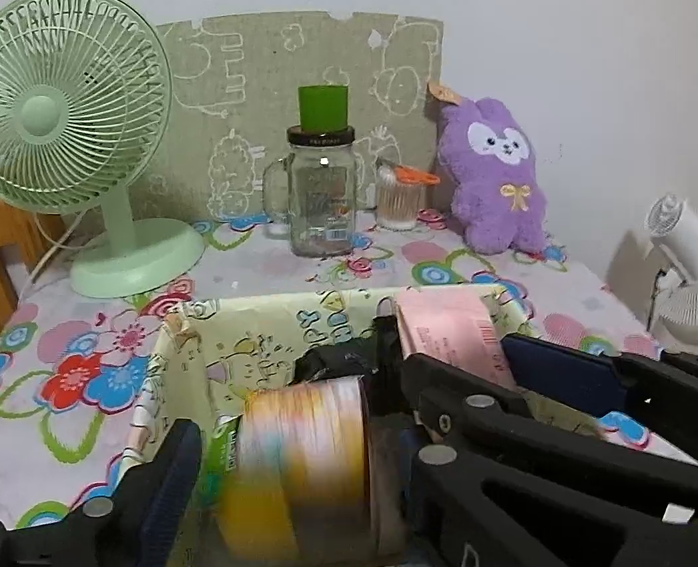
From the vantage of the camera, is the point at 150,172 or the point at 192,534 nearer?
the point at 192,534

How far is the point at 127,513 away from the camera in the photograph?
0.065m

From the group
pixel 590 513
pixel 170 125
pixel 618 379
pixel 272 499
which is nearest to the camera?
pixel 590 513

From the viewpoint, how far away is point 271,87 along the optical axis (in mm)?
485

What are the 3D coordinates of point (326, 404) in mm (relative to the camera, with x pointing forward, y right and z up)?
(145, -8, -44)

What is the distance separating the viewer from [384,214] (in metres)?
0.535

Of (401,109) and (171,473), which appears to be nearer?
(171,473)

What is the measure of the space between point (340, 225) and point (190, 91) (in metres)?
0.268

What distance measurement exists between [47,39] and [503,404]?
0.367 m

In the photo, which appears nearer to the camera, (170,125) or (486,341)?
(486,341)

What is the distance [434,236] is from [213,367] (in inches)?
14.46

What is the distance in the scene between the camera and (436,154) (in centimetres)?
57.0

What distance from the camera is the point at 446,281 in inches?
16.88

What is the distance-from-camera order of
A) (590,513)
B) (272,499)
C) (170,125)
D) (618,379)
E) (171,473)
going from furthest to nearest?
1. (170,125)
2. (272,499)
3. (618,379)
4. (171,473)
5. (590,513)

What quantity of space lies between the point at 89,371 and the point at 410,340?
28.4 centimetres

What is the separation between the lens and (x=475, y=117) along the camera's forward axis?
49.6 centimetres

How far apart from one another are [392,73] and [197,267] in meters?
0.357

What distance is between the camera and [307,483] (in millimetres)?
129

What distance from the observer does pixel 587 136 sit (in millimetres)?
590

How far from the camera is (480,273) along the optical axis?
448mm

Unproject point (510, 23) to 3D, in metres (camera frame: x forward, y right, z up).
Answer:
(0.479, 0.245, 0.381)

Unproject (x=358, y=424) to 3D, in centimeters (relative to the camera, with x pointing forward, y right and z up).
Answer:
(13.9, 0.4, -4.9)

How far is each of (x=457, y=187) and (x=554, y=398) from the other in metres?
0.424
